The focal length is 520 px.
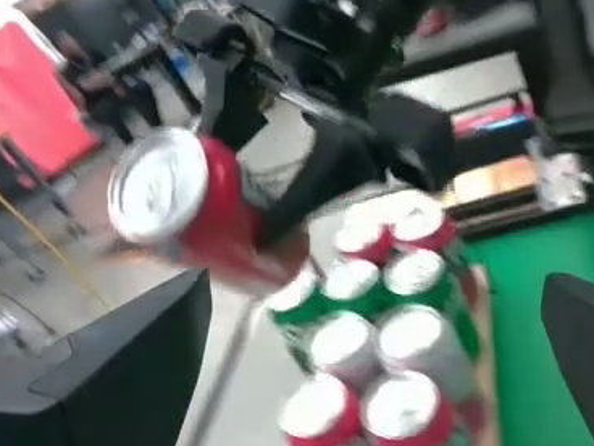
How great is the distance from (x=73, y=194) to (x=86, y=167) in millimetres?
528

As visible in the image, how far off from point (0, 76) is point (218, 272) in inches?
217.06

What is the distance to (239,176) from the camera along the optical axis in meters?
0.252

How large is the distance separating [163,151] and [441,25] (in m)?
0.919

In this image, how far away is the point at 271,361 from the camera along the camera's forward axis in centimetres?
203.3

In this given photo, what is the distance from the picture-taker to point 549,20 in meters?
0.540

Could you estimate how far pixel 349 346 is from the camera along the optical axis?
1.439 feet

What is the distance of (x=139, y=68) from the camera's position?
4105 millimetres

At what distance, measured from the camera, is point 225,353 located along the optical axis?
2222 millimetres

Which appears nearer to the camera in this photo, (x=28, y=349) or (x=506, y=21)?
(x=506, y=21)

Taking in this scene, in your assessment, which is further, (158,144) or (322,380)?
(322,380)

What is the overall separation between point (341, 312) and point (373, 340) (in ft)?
0.210

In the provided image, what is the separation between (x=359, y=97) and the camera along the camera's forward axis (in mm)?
283

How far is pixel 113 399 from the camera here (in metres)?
0.071

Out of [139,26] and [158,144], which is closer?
[158,144]

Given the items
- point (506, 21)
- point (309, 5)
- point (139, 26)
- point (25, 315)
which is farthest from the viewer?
point (139, 26)

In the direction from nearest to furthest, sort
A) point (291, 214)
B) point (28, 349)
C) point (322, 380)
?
point (291, 214) < point (322, 380) < point (28, 349)

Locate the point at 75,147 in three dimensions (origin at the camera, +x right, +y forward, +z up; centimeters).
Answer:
(-218.1, 526.8, 74.6)

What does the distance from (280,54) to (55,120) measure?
546.8cm

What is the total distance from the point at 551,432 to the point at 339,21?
0.415m

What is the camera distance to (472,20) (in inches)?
38.18

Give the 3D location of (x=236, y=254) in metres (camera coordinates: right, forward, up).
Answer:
(-0.030, 0.266, -0.016)

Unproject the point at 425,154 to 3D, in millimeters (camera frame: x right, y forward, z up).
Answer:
(62, 249, 33)
